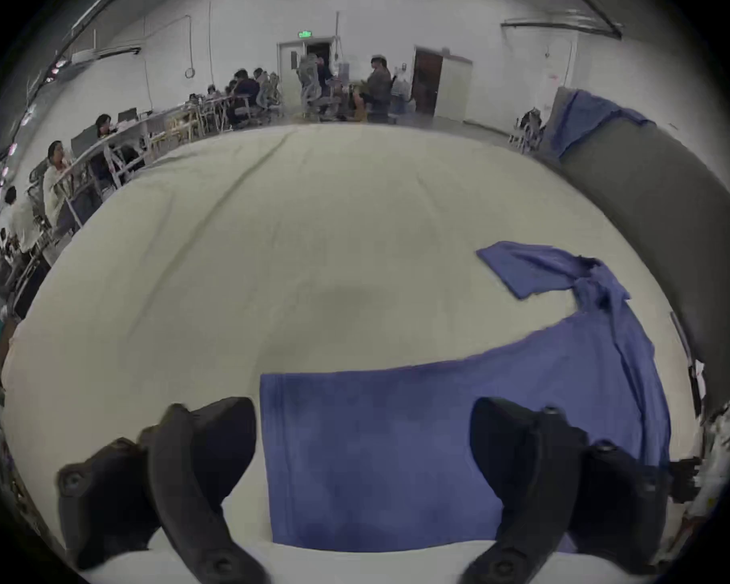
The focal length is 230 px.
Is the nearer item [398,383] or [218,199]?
[398,383]

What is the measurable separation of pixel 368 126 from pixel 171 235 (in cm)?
83.7

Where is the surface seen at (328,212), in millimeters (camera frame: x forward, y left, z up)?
(318, 53, 116)

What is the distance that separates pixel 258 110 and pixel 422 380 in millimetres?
4827

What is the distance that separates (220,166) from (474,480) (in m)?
0.74

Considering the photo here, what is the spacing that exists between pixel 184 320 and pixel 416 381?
0.763 feet

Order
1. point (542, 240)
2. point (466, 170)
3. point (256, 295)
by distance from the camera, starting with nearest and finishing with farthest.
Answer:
1. point (256, 295)
2. point (542, 240)
3. point (466, 170)

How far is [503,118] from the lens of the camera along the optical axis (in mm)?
4916

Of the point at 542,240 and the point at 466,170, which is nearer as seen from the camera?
the point at 542,240

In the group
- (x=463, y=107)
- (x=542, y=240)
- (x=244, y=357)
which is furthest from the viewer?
(x=463, y=107)

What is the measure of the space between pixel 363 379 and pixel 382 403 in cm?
2.3

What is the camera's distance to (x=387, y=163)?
0.47 meters

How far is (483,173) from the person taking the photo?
51.5 centimetres

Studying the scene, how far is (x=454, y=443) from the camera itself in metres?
0.14

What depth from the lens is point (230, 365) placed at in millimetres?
167

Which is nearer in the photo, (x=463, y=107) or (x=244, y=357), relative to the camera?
(x=244, y=357)

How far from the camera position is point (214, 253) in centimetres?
25.3

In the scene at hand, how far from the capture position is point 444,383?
0.17m

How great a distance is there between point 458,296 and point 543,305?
128 mm

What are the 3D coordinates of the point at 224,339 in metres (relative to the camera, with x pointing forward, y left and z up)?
(0.182, 0.129, -0.043)

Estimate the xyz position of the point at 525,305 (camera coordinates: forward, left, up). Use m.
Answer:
(0.232, -0.194, -0.016)

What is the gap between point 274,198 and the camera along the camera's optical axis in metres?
0.34

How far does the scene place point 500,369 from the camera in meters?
0.18
